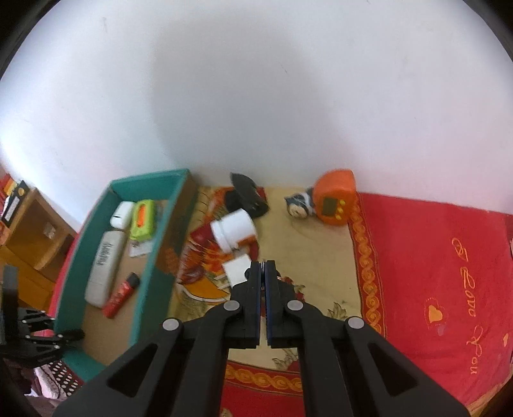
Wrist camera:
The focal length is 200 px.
If someone behind the camera can't find the orange timer, should I say check to the right or left of the white jar? Right
If the image were rotated 180 degrees, which side of the orange timer would the white jar be on, left or right? Right
